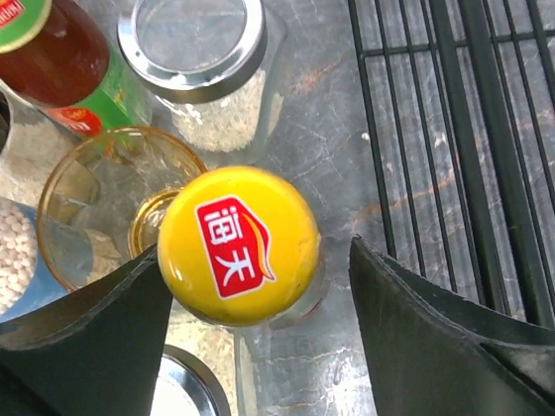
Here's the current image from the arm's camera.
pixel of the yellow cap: (x=239, y=243)
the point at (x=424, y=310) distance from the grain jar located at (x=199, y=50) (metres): 0.153
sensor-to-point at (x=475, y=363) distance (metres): 0.062
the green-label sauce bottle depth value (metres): 0.171
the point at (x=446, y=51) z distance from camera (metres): 0.287
